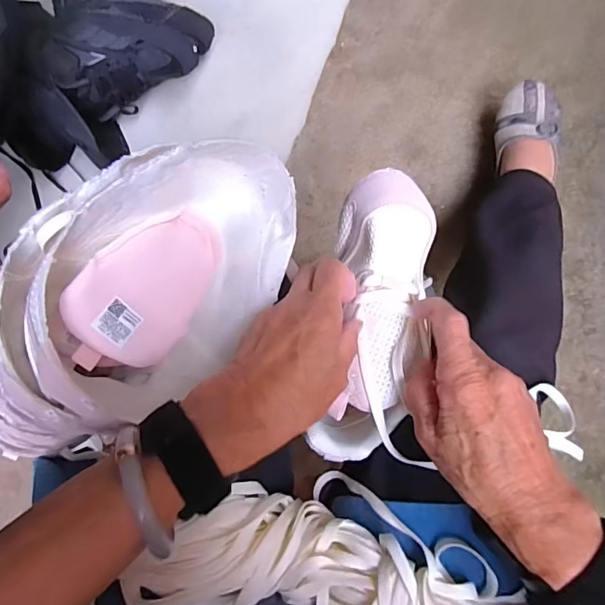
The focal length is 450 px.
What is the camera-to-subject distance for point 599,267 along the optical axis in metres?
0.707

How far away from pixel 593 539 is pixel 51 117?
69.3 centimetres

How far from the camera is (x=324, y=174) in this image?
0.694 meters

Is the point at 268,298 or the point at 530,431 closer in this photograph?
the point at 530,431

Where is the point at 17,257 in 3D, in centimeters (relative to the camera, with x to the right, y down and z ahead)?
(-17.7, -2.9, 26.4)

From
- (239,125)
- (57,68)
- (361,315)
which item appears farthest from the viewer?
(239,125)

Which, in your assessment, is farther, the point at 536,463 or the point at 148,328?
the point at 148,328

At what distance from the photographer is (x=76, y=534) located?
0.209 meters

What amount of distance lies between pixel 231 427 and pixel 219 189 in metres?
0.165

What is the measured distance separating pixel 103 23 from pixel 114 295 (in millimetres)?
459

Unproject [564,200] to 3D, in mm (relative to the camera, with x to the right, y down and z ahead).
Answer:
(407, -165, 711)

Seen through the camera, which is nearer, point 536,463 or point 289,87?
point 536,463

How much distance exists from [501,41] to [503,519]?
29.09 inches

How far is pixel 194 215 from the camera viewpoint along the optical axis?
0.309m

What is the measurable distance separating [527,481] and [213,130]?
62.9 centimetres

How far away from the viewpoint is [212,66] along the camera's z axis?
26.55 inches

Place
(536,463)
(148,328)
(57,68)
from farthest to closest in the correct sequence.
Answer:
(57,68) > (148,328) > (536,463)

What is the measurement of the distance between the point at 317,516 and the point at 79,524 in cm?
19.9

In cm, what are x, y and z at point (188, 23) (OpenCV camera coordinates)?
(-16.3, -39.7, 58.4)

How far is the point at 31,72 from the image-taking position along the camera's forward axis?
53.4 cm

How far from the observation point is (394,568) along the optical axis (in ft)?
1.042

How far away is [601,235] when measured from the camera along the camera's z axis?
70.4 centimetres

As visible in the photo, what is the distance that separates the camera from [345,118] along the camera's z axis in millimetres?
697
